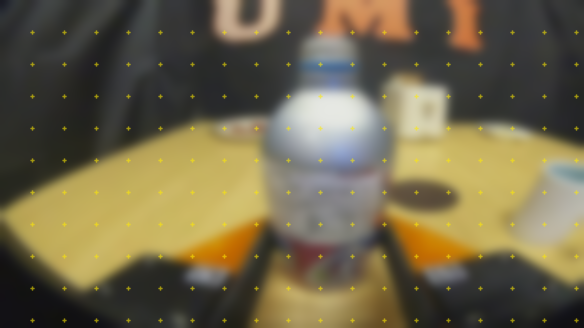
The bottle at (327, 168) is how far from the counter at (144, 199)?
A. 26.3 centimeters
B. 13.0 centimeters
A

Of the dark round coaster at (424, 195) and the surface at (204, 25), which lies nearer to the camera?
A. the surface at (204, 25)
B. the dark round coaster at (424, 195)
B

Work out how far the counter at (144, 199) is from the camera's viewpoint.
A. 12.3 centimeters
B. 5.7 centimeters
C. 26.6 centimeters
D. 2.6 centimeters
C

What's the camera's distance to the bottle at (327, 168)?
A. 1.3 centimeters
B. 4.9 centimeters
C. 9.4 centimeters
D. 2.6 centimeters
C

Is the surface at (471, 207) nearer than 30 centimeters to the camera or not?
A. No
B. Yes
B

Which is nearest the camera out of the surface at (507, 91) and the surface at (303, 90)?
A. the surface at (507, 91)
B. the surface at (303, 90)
B

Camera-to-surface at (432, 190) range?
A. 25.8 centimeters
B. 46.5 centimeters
A

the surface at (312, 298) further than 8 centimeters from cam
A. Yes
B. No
A

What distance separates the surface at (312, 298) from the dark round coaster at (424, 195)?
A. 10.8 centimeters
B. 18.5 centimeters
B

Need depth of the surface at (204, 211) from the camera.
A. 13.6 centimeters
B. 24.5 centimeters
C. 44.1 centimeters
B

